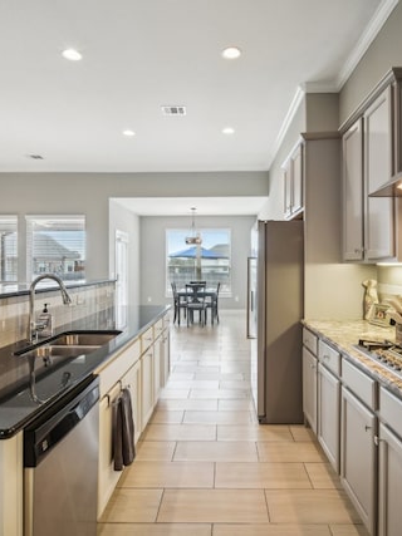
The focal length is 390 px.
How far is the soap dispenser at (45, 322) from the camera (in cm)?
230.3
